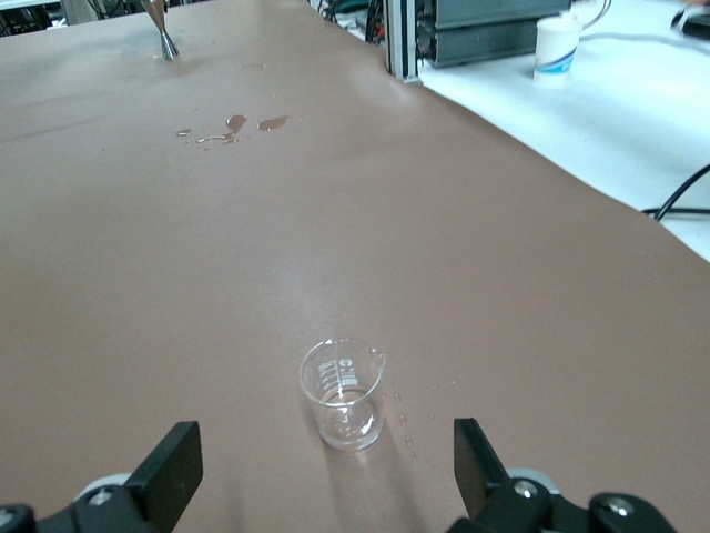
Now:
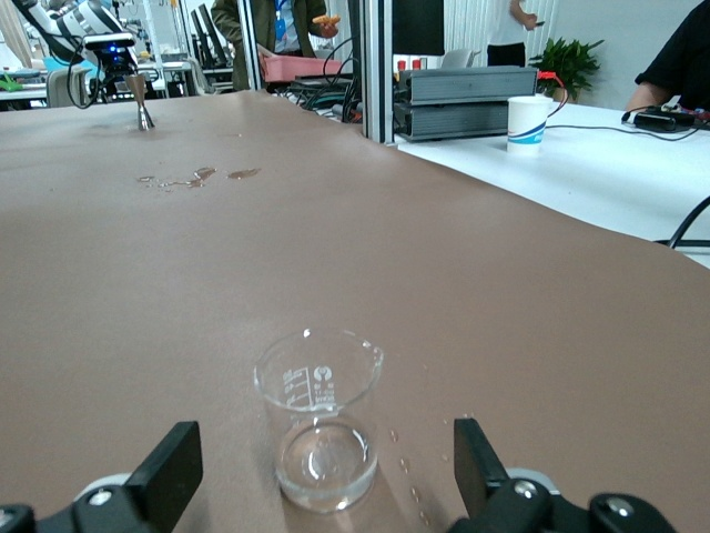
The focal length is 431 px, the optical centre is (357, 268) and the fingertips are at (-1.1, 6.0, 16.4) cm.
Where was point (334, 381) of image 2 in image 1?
[354, 367]
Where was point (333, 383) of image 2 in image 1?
[353, 368]
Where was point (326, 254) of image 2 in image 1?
[351, 228]
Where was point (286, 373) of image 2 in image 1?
[320, 365]
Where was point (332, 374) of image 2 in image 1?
[352, 363]
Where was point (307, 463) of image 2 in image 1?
[337, 417]
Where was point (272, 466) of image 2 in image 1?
[314, 420]
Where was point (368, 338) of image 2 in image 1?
[377, 341]
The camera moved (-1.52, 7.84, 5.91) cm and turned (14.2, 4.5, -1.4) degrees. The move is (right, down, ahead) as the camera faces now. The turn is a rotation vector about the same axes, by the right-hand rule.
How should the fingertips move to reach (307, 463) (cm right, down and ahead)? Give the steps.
In image 1: (337, 417)
Lens distortion: small
Without the rotation = (337, 417) rotated by (-14.2, -4.5, 1.4) degrees = (292, 552)
Disparity in y = 552 − 463 = 89 px
Pixels from centre = 552 − 268 = 284 px
Depth = (focal length × move down − pixels from centre × move ahead) / disparity = (431 × 7.84 − 284 × 5.91) / 89 = (3379.04 − 1678.44) / 89 = 1700.6 / 89 = 19.1 cm
Right of the camera = (x − centre x) × depth / focal length = (307 − 357) × 19.1 / 431 = -2.2 cm
Down from the camera = (y − centre y) × depth / focal length = (463 − 268) × 19.1 / 431 = 8.6 cm
Offset = (right, down, depth) − fingertips = (-2.2, 8.6, 19.1) − (-1.1, 6.0, 16.4) = (-1.1, 2.6, 2.7) cm
Is that point where the fingertips would close? no
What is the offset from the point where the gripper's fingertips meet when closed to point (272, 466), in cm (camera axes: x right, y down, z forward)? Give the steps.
In image 1: (314, 420)
Lens distortion: small
Without the rotation = (314, 420) rotated by (-14.2, -4.5, 1.4) degrees = (265, 556)
Disparity in y = 556 − 466 = 90 px
Pixels from centre = 556 − 268 = 288 px
Depth = (focal length × move down − pixels from centre × move ahead) / disparity = (431 × 7.84 − 288 × 5.91) / 90 = (3379.04 − 1702.08) / 90 = 1676.96 / 90 = 18.6 cm
Right of the camera = (x − centre x) × depth / focal length = (272 − 357) × 18.6 / 431 = -3.7 cm
Down from the camera = (y − centre y) × depth / focal length = (466 − 268) × 18.6 / 431 = 8.5 cm
Offset = (right, down, depth) − fingertips = (-3.7, 8.5, 18.6) − (-1.1, 6.0, 16.4) = (-2.6, 2.5, 2.2) cm
Is that point where the fingertips would close? no
